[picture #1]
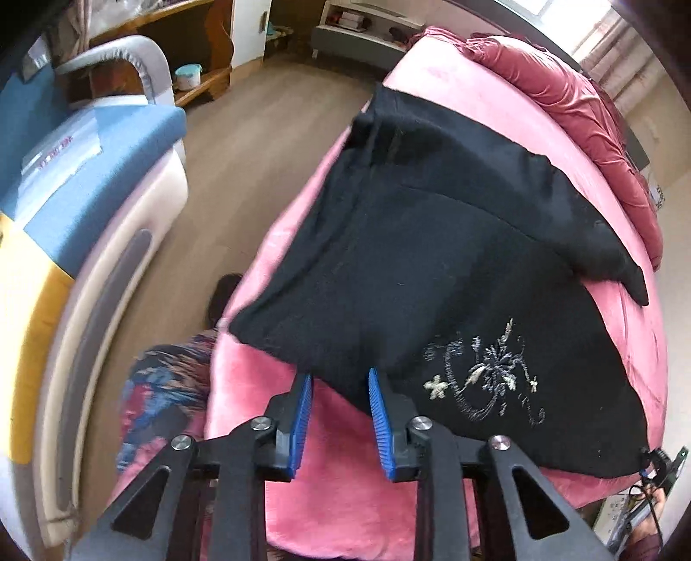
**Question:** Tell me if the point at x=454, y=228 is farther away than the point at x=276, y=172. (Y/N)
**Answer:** N

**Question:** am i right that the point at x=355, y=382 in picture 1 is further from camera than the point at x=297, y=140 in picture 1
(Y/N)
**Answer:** N

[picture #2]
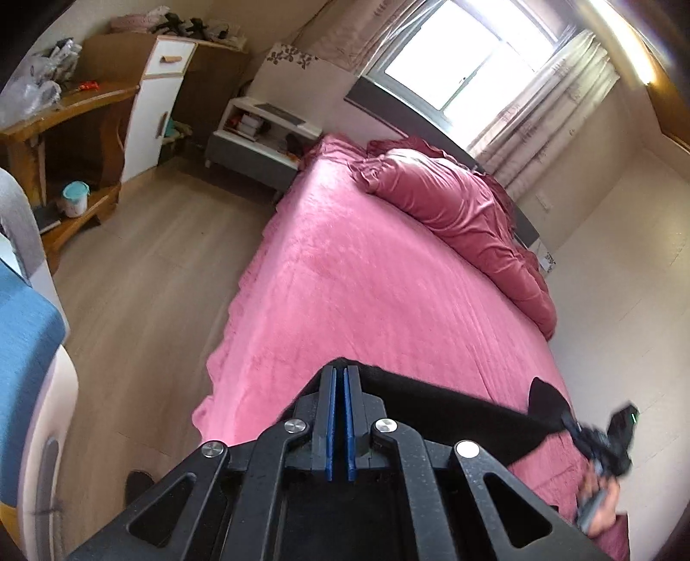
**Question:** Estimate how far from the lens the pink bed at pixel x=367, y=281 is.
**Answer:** around 53.7 cm

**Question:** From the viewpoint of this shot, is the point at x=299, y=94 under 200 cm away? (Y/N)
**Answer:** Y

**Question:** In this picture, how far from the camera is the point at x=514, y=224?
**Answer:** around 164.6 cm

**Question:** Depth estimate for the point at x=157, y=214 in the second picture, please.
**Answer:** around 90.7 cm

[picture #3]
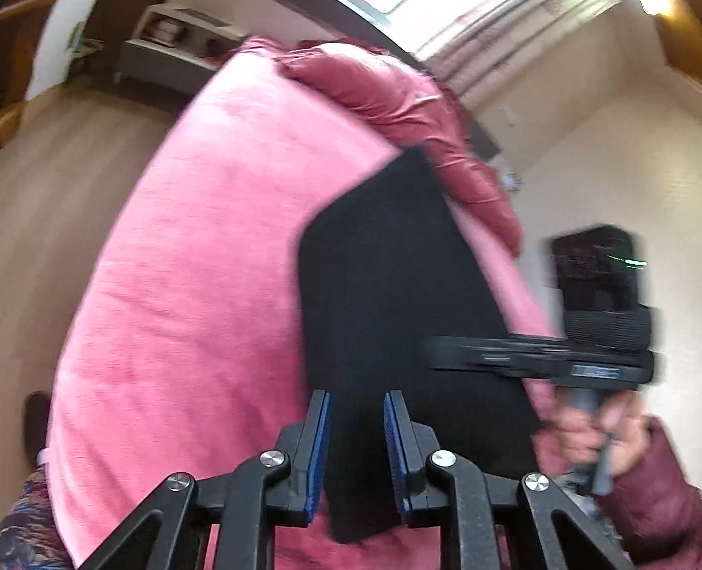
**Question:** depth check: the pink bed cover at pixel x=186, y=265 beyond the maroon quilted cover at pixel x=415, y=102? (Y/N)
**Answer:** N

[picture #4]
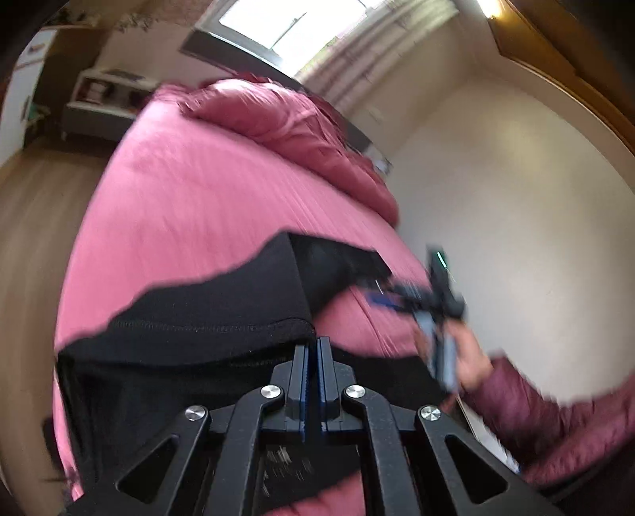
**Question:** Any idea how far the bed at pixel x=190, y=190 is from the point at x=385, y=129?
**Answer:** around 232.9 cm

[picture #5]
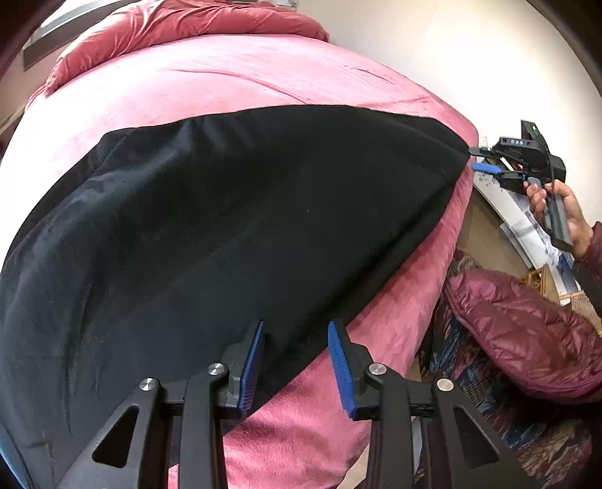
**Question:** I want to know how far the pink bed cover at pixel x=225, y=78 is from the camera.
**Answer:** around 30.1 cm

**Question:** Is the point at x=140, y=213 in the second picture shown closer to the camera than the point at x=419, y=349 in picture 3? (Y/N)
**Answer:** N

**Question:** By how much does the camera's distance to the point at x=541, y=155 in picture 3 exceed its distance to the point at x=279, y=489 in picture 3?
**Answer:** around 212.5 cm

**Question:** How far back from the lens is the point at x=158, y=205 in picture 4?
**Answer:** around 36.1 cm

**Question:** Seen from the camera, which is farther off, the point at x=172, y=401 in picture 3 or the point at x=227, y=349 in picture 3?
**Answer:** the point at x=227, y=349 in picture 3

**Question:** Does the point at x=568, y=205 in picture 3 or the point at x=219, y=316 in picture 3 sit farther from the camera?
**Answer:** the point at x=568, y=205 in picture 3

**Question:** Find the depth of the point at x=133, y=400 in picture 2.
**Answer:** around 51.2 cm

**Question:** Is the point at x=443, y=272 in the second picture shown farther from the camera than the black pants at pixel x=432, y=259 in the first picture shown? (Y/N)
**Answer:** Y

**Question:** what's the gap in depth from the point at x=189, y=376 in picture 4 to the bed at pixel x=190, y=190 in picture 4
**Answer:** around 24.7 cm

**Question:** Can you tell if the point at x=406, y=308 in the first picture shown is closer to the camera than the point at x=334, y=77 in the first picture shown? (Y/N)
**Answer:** Y

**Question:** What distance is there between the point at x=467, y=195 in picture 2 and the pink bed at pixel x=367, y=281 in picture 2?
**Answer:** around 81.3 cm

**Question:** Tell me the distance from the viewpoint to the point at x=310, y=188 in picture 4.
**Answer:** around 96.2 cm

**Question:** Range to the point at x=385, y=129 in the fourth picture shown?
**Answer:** around 207.3 cm

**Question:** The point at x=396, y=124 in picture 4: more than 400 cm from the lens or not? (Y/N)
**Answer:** N

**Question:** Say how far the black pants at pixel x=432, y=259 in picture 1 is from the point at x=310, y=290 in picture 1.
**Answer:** around 8.0 cm

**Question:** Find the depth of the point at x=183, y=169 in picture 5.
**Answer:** around 14.5 cm

